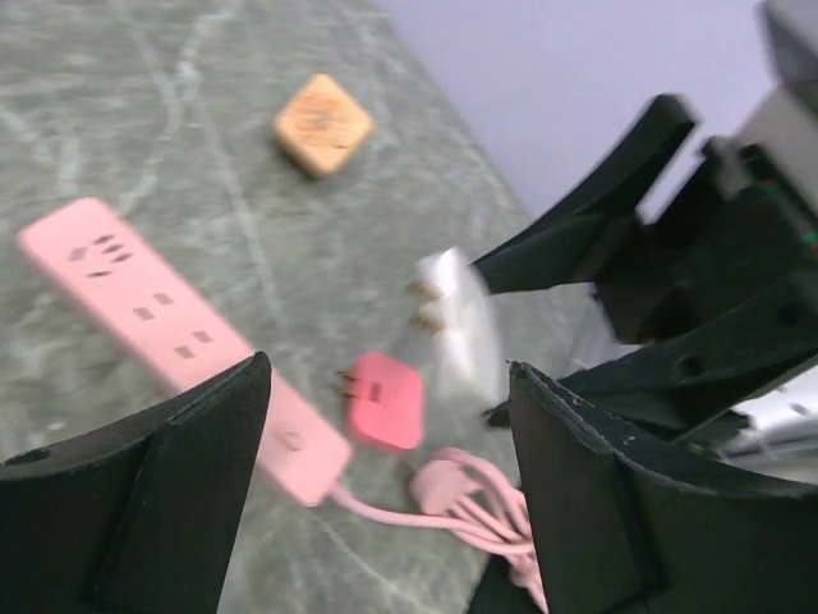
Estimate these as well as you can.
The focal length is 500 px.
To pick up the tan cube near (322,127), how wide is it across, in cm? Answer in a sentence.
A gripper closing on the tan cube near (322,127) needs an opening of about 6.2 cm.
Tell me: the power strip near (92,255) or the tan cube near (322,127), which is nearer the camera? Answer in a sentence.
Weighing the power strip near (92,255) against the tan cube near (322,127) for camera distance, the nearer is the power strip.
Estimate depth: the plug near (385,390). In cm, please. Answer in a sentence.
Looking through the camera, the plug near (385,390) is about 35.6 cm away.
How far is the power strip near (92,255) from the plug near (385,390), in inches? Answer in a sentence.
The vector from the power strip near (92,255) to the plug near (385,390) has a length of 7.8 in.
